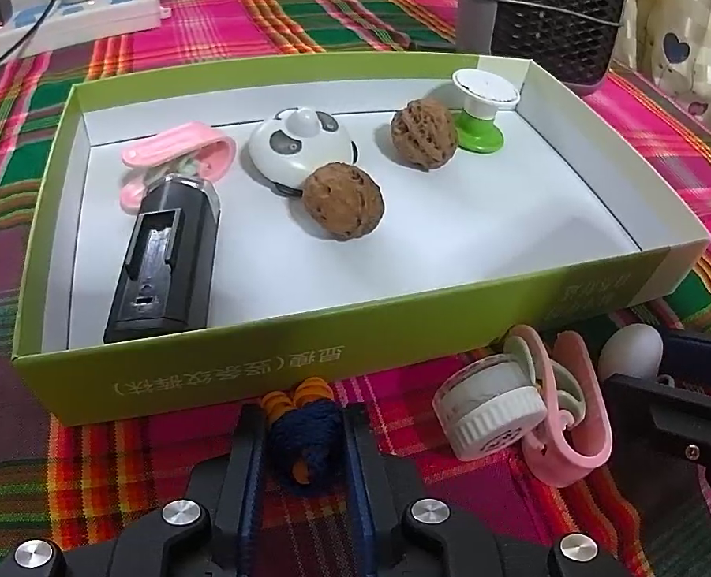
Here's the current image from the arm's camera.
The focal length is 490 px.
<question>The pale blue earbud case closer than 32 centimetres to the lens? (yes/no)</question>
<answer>no pale blue earbud case in view</answer>
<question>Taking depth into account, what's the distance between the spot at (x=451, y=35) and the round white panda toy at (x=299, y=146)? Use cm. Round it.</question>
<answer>25 centimetres</answer>
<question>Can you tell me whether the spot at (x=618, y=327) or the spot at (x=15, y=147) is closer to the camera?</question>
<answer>the spot at (x=618, y=327)</answer>
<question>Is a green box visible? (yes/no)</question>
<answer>yes</answer>
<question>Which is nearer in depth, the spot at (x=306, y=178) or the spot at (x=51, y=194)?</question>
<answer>the spot at (x=51, y=194)</answer>
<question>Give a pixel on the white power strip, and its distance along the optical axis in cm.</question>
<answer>(x=49, y=33), 28 centimetres</answer>
